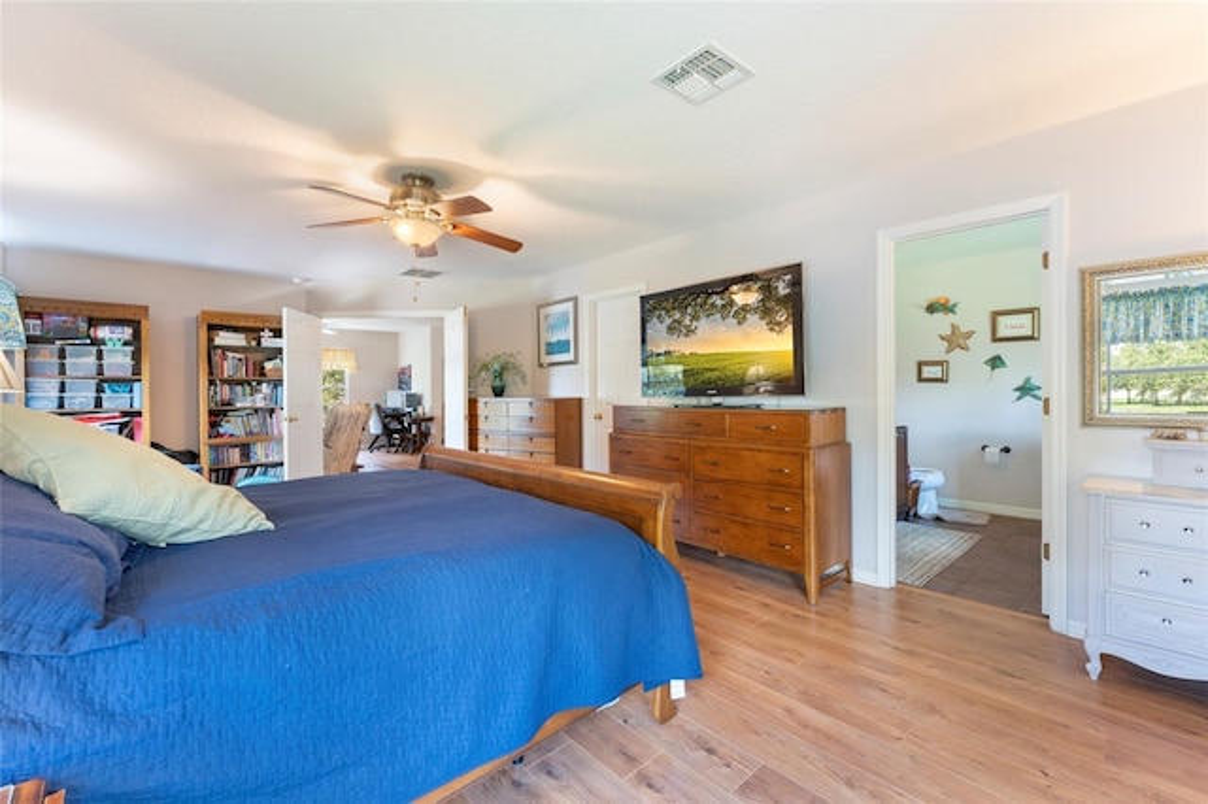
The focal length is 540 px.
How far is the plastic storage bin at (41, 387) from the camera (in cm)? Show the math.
Opposite edges: (25, 386), (61, 386)
Actual span ~ 28.0 cm
Apparent span = 61 - 25 = 36 px
Distance from the camera = focal length * actual span / apparent span = 540 * 28.0 / 36 = 420.0 cm
